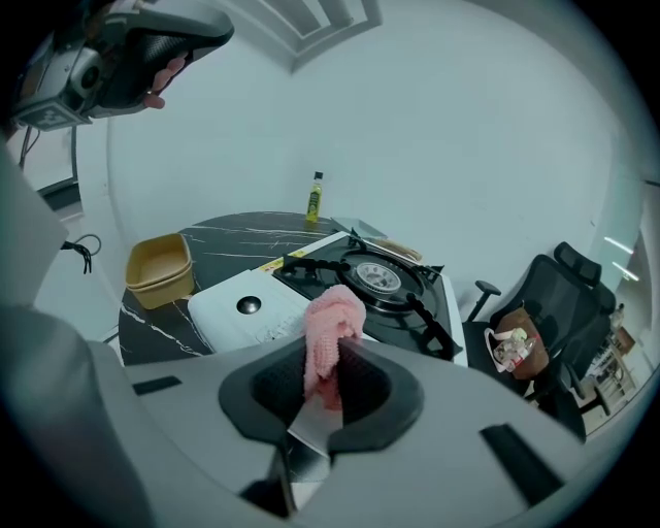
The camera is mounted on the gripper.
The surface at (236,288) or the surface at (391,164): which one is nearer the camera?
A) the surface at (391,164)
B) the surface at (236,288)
B
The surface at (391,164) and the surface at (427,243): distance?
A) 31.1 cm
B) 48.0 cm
B
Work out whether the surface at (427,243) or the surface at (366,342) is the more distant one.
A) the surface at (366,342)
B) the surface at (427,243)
B
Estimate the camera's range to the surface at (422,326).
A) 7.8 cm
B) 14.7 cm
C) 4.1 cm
B
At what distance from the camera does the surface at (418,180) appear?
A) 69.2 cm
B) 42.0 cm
A
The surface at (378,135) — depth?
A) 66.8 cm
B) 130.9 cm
A
